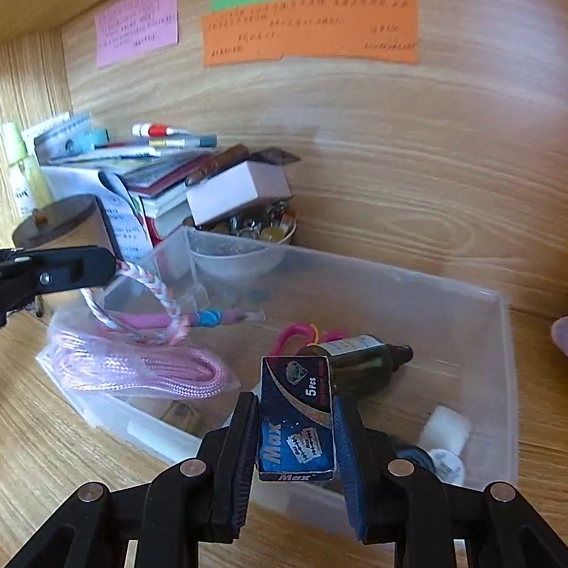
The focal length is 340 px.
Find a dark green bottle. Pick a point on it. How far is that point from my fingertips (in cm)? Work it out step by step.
Where the fingertips would meet: at (295, 414), depth: about 12.9 cm
Dark green bottle: at (364, 363), depth: about 19.7 cm
Ahead = object depth - fingertip depth = 19.7 - 12.9 = 6.8 cm
Right of the fingertips: about 4.1 cm
Down from the fingertips: about -1.1 cm
Distance = sqrt(ahead^2 + right^2 + down^2) = sqrt(6.8^2 + 4.1^2 + (-1.1)^2) = 8.0 cm
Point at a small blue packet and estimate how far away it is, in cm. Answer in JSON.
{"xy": [297, 450], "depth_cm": 11.1}
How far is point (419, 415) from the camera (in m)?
0.216
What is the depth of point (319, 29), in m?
0.208
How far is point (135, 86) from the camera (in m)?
0.305
